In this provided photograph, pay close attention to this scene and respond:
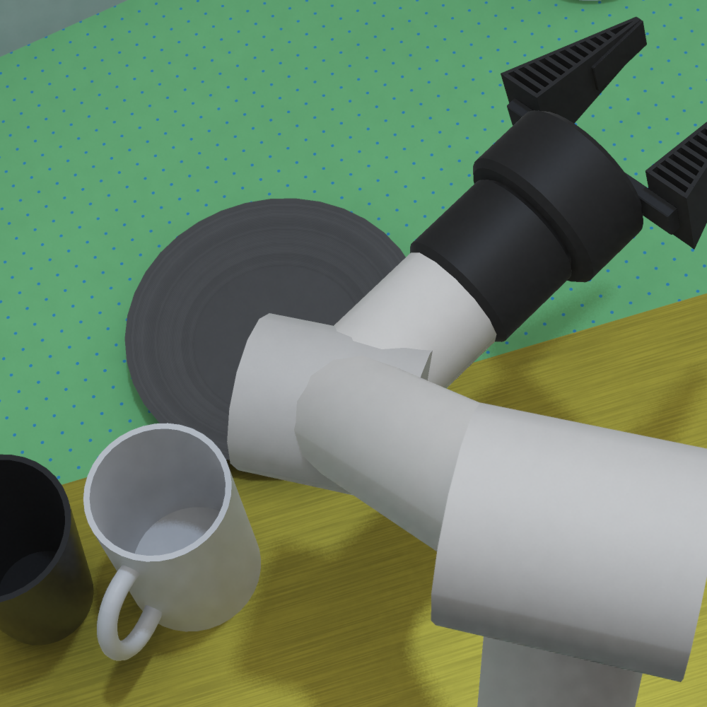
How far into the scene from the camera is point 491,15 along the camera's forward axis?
3.405ft

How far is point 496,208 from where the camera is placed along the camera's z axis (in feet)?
2.210

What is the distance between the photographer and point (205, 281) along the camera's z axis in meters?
0.952

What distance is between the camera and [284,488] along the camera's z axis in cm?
89.4

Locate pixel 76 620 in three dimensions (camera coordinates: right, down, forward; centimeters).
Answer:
(-14.7, 14.2, 85.4)

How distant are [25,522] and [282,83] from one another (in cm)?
33.8

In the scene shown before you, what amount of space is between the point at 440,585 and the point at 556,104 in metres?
0.325

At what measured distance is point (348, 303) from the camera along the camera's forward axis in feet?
3.087

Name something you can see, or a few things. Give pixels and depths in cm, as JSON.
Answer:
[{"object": "mug", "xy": [165, 514], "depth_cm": 88.6}]

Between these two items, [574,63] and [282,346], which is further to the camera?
[574,63]

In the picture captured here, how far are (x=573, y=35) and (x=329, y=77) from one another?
6.20 inches

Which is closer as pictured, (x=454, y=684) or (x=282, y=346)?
(x=282, y=346)

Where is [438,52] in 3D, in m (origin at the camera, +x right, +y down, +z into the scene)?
(0.054, -0.192, 1.028)

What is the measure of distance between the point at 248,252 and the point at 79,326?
10.9 cm

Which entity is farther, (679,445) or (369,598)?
(369,598)

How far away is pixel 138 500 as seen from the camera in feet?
2.802

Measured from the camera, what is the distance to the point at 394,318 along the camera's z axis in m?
0.665

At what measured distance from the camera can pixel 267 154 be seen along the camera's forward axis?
1002 millimetres
